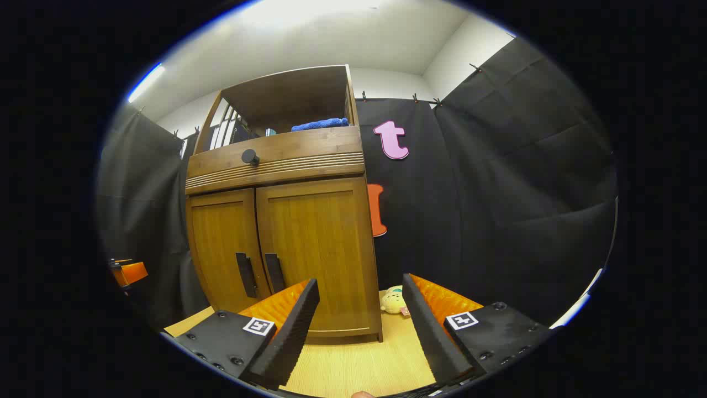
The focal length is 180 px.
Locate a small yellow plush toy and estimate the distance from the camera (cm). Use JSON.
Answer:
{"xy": [393, 301], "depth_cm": 67.0}

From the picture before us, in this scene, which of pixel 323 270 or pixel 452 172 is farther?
pixel 452 172

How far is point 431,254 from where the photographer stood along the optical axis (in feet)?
3.215

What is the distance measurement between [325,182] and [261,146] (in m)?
0.219

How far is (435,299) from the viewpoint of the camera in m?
0.095

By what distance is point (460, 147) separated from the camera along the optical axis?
0.931 m

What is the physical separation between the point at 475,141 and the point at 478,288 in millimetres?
1007

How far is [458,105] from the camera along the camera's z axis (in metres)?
0.860

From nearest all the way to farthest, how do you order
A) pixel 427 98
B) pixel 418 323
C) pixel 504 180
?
pixel 418 323, pixel 504 180, pixel 427 98

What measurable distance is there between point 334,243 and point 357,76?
2.480m

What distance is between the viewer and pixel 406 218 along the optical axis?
100.6cm

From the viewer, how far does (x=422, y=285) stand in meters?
0.119

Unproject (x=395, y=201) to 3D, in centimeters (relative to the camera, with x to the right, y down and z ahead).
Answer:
(24.1, -0.9, 101.4)

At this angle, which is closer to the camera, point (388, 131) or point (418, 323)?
point (418, 323)

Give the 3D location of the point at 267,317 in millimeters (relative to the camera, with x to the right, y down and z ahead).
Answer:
(-52, 78, 75)

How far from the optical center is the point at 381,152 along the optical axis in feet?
3.384

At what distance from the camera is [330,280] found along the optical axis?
1.283ft

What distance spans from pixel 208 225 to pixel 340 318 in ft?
1.549
